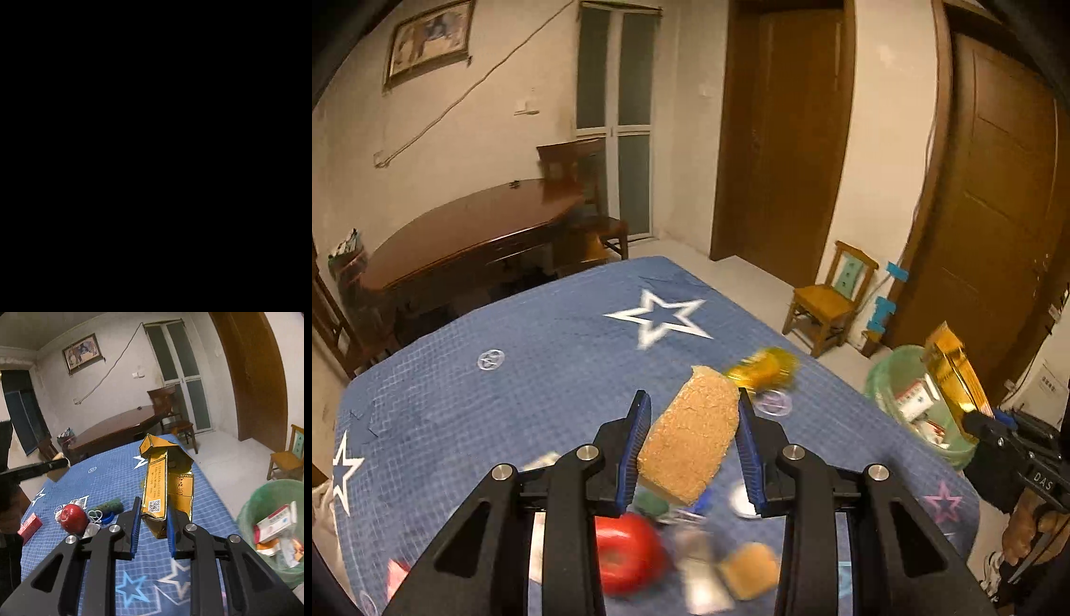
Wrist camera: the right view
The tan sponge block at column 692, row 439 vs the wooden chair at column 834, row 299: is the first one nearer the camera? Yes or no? yes
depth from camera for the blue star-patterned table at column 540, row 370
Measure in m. 0.355 m or so.
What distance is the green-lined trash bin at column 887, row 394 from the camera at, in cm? 35.8 cm from the camera.
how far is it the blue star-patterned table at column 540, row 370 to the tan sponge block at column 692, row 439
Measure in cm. Best guess: 33.5 cm.
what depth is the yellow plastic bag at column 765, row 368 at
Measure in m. 0.343 m, roughly.
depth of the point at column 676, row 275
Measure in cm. Estimated at 56.2 cm.
